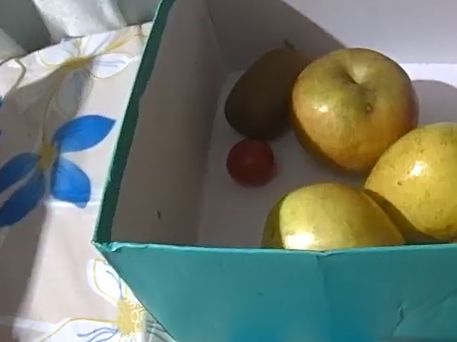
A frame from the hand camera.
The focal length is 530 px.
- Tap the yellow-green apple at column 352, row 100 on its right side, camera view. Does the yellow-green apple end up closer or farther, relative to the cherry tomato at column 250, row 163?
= closer
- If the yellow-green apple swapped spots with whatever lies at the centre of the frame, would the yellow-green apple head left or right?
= left
